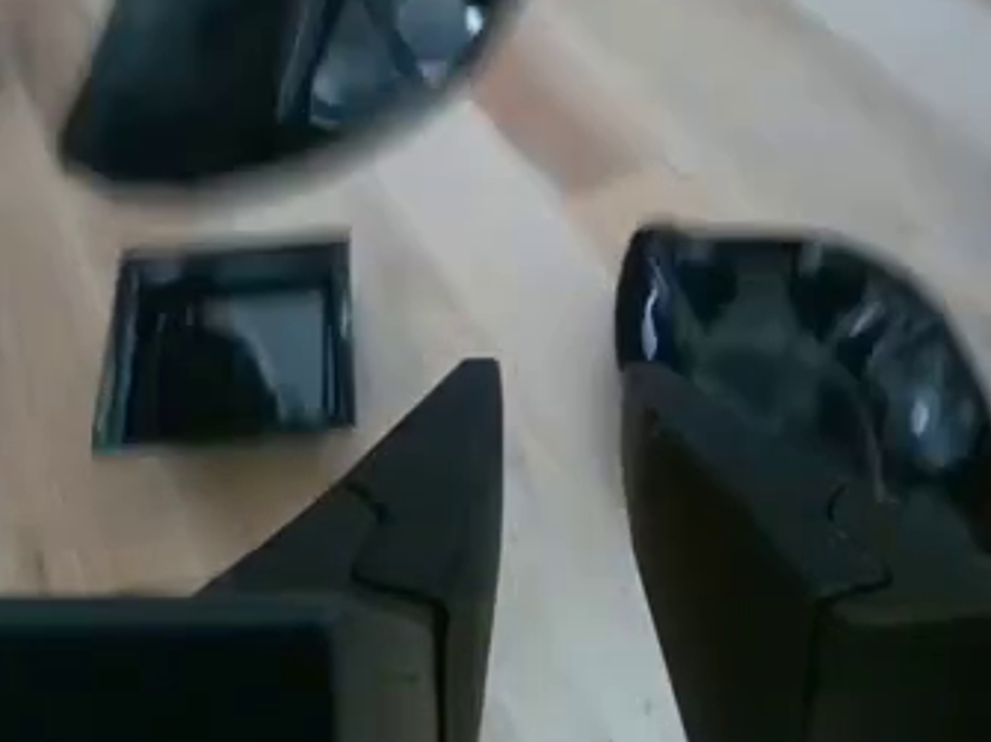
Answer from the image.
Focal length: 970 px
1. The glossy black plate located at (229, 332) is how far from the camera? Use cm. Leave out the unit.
25.8
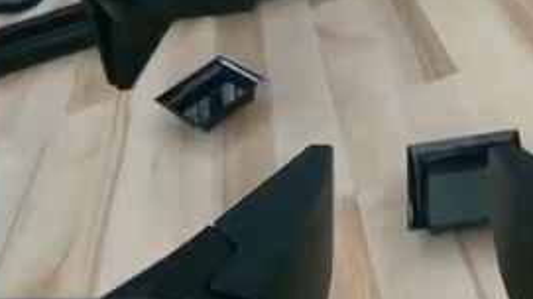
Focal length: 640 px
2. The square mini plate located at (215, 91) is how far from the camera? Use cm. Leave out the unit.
47.1
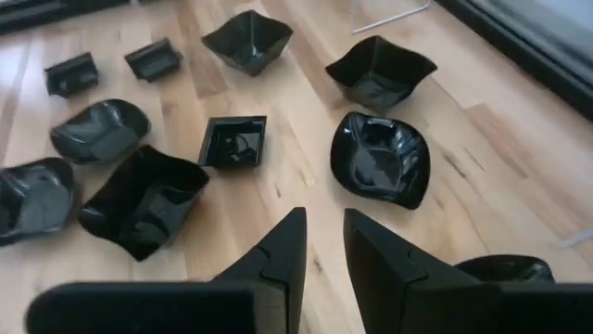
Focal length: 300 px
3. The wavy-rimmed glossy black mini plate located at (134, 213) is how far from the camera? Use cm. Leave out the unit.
26.8
